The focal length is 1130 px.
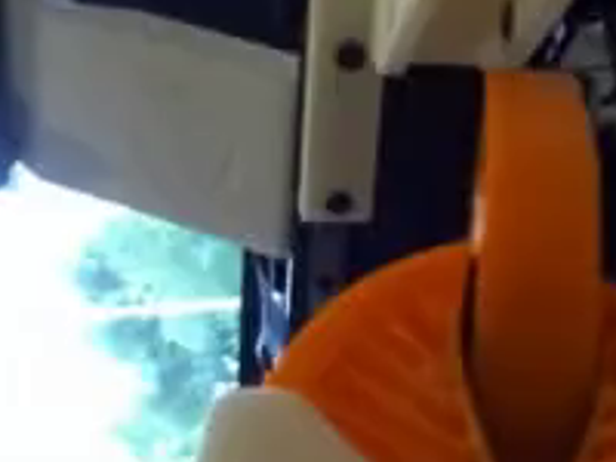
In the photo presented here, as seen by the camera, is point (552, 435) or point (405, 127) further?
point (405, 127)

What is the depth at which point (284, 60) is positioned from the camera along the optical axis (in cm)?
31.0

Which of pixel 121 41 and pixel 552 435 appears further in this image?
pixel 121 41

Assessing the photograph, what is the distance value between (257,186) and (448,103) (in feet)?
0.21

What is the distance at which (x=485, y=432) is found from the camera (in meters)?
0.17

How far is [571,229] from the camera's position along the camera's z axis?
0.17 metres

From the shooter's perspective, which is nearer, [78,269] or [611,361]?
[611,361]

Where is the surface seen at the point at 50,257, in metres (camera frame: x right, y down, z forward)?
(-0.673, 0.072, 3.181)

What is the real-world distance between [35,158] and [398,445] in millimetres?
222

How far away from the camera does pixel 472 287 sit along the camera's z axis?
17.7cm

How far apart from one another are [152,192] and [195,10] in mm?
71

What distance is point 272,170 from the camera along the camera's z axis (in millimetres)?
319

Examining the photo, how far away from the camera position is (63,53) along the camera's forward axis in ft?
1.11

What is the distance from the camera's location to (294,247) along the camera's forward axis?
0.32m

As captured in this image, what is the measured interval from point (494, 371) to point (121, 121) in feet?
0.63

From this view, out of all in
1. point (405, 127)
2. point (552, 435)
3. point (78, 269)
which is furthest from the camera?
point (78, 269)

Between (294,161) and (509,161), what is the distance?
14.0 cm

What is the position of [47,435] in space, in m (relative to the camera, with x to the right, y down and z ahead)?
(-0.613, 0.495, 2.849)

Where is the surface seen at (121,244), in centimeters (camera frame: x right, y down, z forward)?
(-50.1, 4.0, 324.4)

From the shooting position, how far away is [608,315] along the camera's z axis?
173mm

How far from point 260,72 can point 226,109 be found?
0.02m

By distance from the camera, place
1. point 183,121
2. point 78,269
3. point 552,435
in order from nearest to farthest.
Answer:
1. point 552,435
2. point 183,121
3. point 78,269

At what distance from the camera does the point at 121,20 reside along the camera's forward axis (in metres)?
0.33
